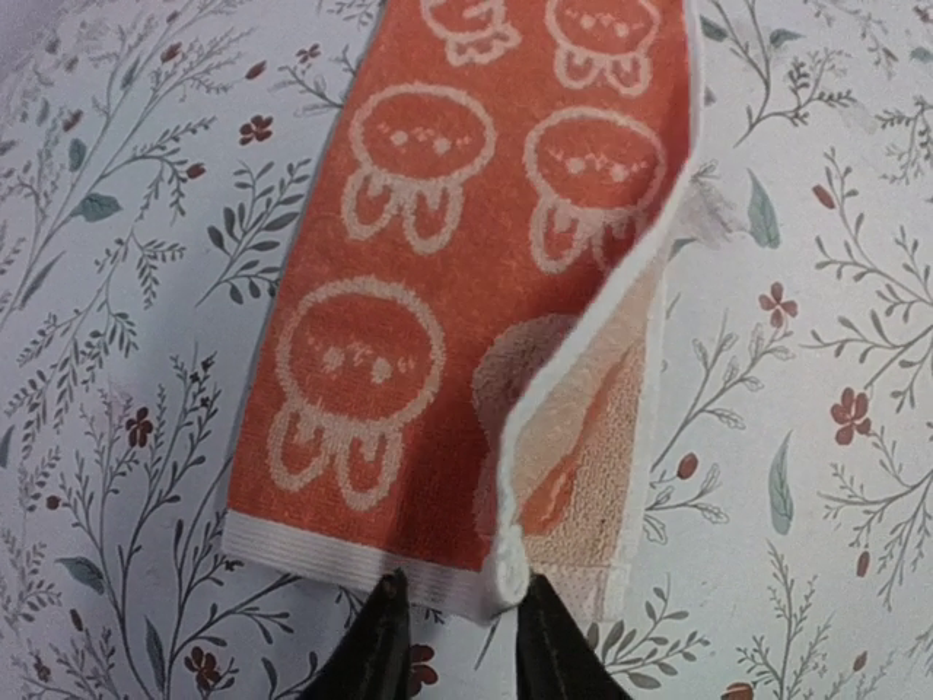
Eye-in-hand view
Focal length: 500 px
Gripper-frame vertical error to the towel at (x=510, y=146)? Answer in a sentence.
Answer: For the arm to point straight at the towel at (x=510, y=146), its up/down shift in the gripper frame is 79 millimetres up.
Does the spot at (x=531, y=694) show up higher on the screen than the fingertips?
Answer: No.
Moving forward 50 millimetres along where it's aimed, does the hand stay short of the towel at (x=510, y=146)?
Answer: yes
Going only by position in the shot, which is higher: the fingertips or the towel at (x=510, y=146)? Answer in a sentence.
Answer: In the shot, the towel at (x=510, y=146) appears higher than the fingertips.
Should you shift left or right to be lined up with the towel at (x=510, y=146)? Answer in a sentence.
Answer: To bring the tool in line with the towel at (x=510, y=146), nudge it right.
